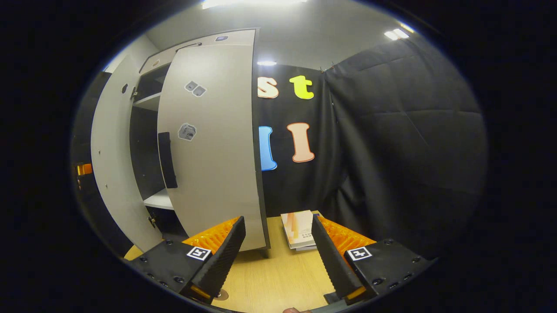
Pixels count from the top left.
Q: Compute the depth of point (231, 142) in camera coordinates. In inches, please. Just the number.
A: 13.3
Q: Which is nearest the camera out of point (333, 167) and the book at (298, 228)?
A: book at (298, 228)
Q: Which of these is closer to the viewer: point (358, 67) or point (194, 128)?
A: point (194, 128)
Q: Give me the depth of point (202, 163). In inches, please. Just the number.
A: 12.7
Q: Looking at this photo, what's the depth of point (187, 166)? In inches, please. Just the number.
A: 12.1
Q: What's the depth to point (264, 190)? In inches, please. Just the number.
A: 35.8
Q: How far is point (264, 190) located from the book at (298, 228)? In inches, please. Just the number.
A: 15.9
